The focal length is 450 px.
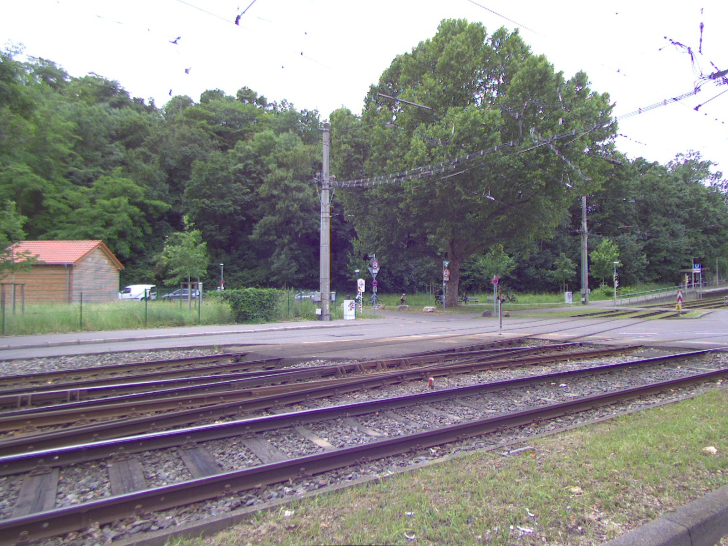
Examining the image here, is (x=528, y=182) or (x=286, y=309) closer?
(x=286, y=309)

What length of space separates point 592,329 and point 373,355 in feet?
37.0

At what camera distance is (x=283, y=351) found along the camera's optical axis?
10.8 meters

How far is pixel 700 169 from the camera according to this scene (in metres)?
79.0

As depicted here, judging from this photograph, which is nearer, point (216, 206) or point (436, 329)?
point (436, 329)

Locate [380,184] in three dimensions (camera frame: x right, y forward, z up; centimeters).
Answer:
(123, 3356, 635)

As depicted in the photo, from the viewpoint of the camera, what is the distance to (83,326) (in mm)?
18769

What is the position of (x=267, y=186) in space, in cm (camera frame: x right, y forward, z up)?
(-1160, 5364, 991)

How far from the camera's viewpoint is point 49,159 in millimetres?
48383

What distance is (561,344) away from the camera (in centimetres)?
1351

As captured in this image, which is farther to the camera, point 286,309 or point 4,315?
point 286,309

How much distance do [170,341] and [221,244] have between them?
152 ft

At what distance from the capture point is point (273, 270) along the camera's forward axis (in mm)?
54290

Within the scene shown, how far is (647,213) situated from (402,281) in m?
35.5

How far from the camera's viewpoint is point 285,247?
5090cm

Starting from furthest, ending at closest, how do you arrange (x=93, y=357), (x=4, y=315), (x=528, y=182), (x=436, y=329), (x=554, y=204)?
(x=554, y=204) → (x=528, y=182) → (x=4, y=315) → (x=436, y=329) → (x=93, y=357)

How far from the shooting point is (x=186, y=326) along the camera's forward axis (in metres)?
19.9

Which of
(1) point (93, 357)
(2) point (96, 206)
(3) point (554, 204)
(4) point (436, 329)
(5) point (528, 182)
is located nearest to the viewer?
(1) point (93, 357)

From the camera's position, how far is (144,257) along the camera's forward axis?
51298mm

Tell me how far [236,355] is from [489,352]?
6.30 m

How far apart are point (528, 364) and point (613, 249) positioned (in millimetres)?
52052

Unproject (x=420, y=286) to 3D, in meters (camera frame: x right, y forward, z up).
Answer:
(7.46, 60.04, -1.81)

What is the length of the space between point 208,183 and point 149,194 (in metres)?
7.31
